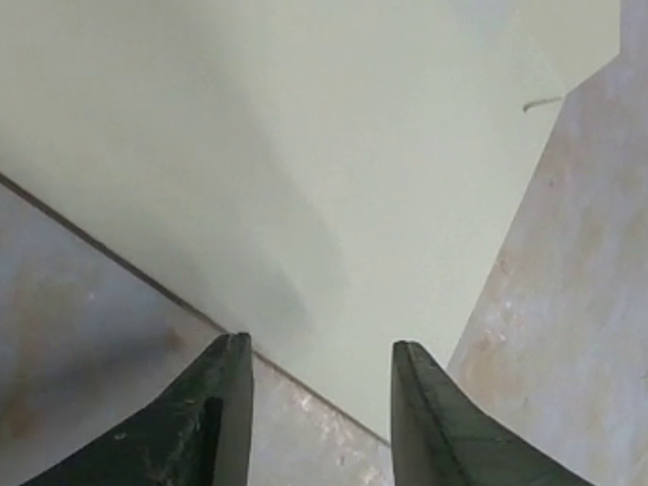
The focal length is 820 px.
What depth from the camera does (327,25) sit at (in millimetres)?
167

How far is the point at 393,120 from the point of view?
18.5cm

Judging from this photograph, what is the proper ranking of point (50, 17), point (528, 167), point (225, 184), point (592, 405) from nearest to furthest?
point (50, 17), point (225, 184), point (528, 167), point (592, 405)

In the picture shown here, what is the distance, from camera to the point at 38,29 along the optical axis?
0.126m

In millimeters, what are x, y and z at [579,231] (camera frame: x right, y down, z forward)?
(77, -3, 249)

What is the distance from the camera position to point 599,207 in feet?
0.838

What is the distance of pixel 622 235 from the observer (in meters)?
0.269

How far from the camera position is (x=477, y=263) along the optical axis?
0.214 meters

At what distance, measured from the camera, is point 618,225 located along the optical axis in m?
0.267

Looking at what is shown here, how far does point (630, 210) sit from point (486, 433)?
0.194 metres

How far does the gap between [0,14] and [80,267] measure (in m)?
0.042

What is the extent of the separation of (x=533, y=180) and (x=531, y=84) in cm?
2.6

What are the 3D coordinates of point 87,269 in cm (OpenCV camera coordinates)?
(-4.0, 0.4, 13.7)

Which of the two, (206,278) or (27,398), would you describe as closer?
(27,398)

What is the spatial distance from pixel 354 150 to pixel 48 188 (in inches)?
2.76

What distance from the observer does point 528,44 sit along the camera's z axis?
8.56 inches

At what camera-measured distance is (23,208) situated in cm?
12.8

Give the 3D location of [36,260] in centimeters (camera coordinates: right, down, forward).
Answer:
(-4.6, 0.3, 13.0)

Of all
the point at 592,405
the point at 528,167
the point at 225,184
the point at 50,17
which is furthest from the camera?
the point at 592,405

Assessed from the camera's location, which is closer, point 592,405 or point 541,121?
point 541,121

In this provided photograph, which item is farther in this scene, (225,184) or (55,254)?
(225,184)
